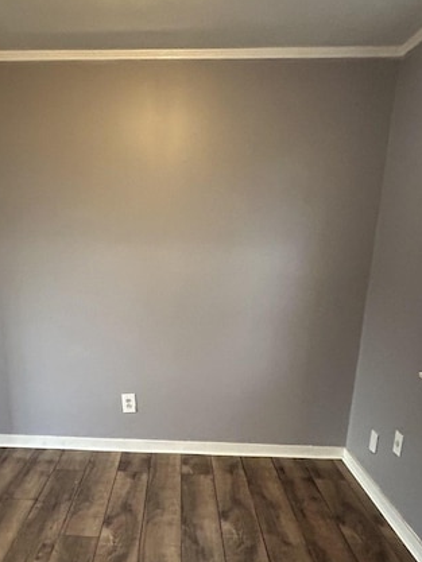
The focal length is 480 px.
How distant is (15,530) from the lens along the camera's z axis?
81.8 inches

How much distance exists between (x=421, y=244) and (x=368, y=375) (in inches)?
32.9

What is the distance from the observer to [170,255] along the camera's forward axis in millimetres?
3016

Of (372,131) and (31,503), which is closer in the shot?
(31,503)

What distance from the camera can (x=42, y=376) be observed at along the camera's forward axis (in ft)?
9.89

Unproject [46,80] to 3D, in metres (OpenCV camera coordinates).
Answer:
(-0.97, -1.11, 2.92)

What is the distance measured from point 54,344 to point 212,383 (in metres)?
1.07

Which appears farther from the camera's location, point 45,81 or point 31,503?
point 45,81

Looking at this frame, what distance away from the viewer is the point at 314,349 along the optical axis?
122 inches

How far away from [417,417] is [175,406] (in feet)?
4.69

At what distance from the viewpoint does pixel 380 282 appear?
9.63 ft

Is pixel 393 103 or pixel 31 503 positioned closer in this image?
pixel 31 503

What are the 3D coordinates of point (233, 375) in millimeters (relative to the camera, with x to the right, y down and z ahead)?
(136, 638, 3086)

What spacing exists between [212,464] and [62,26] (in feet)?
8.44

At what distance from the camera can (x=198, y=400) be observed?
3090 mm

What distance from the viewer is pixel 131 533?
7.02 feet

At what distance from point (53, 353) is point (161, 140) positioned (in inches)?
57.6

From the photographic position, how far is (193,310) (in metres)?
3.05

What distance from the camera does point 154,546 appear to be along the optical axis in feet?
6.72

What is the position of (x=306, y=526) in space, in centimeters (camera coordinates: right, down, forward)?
(49, 127, 234)

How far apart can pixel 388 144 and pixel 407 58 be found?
1.34ft
